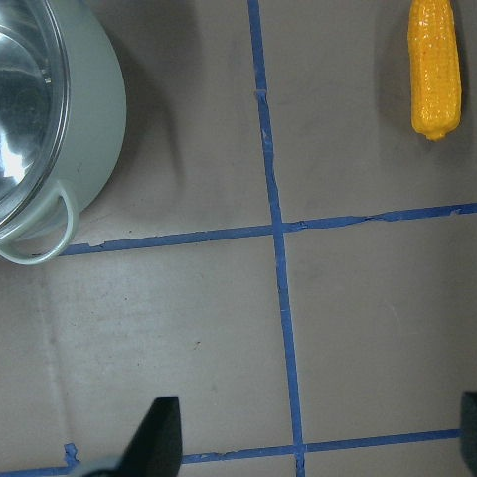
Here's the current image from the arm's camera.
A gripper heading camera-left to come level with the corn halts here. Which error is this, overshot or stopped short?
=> Overshot
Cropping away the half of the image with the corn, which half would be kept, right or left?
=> Left
